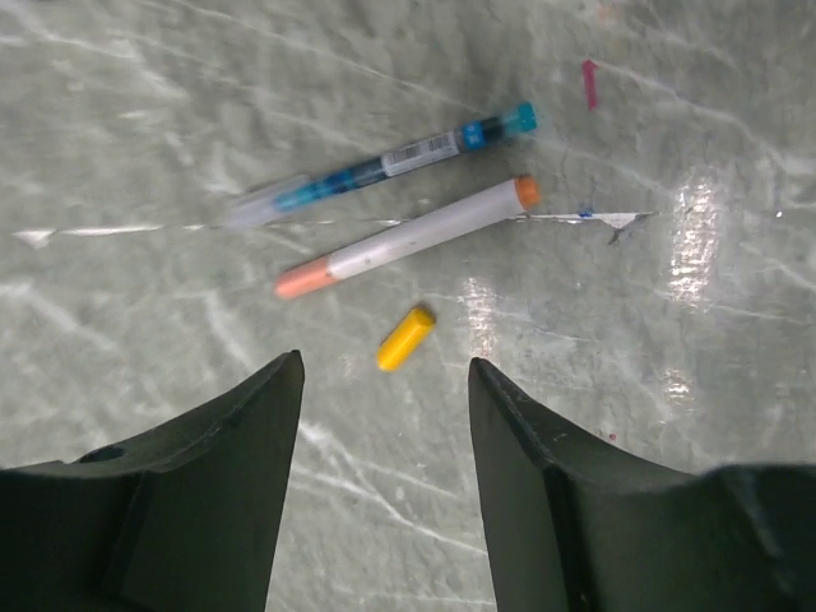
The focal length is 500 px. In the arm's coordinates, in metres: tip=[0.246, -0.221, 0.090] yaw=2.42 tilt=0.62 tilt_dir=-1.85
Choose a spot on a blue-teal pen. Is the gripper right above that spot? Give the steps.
Blue-teal pen: pixel (273, 203)
Going straight down, the gripper lands at: (447, 295)
Offset right in the image ~ -0.077 m
Offset up in the image ~ 0.039 m
Image right, in the arm's axes = (cos(yaw), sin(yaw)) = (cos(2.42), sin(2.42)) = (-0.751, 0.661)
Image up, in the arm's axes = (-sin(yaw), cos(yaw)) = (-0.661, -0.751)
Move = offset right * image right + offset up * image up = -0.077 * (-0.751, 0.661) + 0.039 * (-0.661, -0.751) = (0.032, -0.080) m
New position = tip + move = (0.246, -0.221) + (0.032, -0.080) = (0.278, -0.301) m
Length of the move = sqrt(0.032**2 + (-0.080)**2) = 0.086 m
Lined up (within 0.02 m)? 0.086 >= 0.02, so no
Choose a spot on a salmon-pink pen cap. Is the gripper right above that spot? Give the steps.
Salmon-pink pen cap: pixel (310, 277)
Going straight down, the gripper lands at: (447, 295)
Offset right in the image ~ -0.061 m
Offset up in the image ~ 0.007 m
Image right, in the arm's axes = (cos(yaw), sin(yaw)) = (cos(2.42), sin(2.42)) = (-0.751, 0.661)
Image up, in the arm's axes = (-sin(yaw), cos(yaw)) = (-0.661, -0.751)
Move = offset right * image right + offset up * image up = -0.061 * (-0.751, 0.661) + 0.007 * (-0.661, -0.751) = (0.041, -0.046) m
New position = tip + move = (0.246, -0.221) + (0.041, -0.046) = (0.287, -0.267) m
Length of the move = sqrt(0.041**2 + (-0.046)**2) = 0.062 m
Lined up (within 0.02 m)? 0.062 >= 0.02, so no
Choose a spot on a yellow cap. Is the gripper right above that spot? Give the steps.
Yellow cap: pixel (417, 324)
Going straight down, the gripper lands at: (447, 295)
Offset right in the image ~ -0.011 m
Offset up in the image ~ -0.011 m
Image right, in the arm's axes = (cos(yaw), sin(yaw)) = (cos(2.42), sin(2.42)) = (-0.751, 0.661)
Image up, in the arm's axes = (-sin(yaw), cos(yaw)) = (-0.661, -0.751)
Move = offset right * image right + offset up * image up = -0.011 * (-0.751, 0.661) + (-0.011) * (-0.661, -0.751) = (0.016, 0.001) m
New position = tip + move = (0.246, -0.221) + (0.016, 0.001) = (0.262, -0.220) m
Length of the move = sqrt(0.016**2 + 0.001**2) = 0.016 m
Lined up (within 0.02 m)? 0.016 < 0.02, so yes
